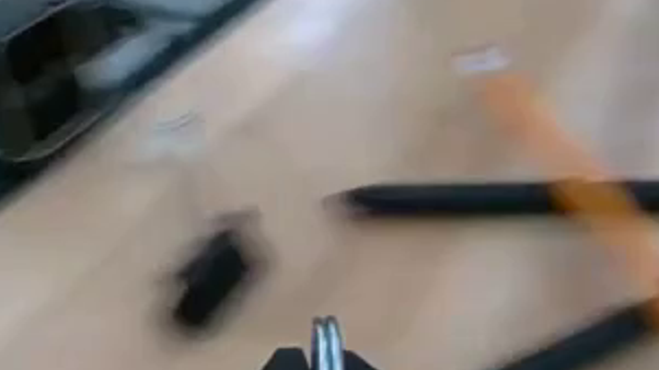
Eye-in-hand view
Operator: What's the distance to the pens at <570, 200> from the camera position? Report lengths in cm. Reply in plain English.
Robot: The distance between the lens and the pens at <570, 200> is 22.8 cm.
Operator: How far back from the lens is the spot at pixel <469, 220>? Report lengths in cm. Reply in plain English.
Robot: From where the picture was taken, the spot at pixel <469, 220> is about 22.7 cm away.
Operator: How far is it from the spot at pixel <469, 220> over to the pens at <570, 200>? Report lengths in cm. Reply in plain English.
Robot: Between the spot at pixel <469, 220> and the pens at <570, 200>, the distance is 3.1 cm.
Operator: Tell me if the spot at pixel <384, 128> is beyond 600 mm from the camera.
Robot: No
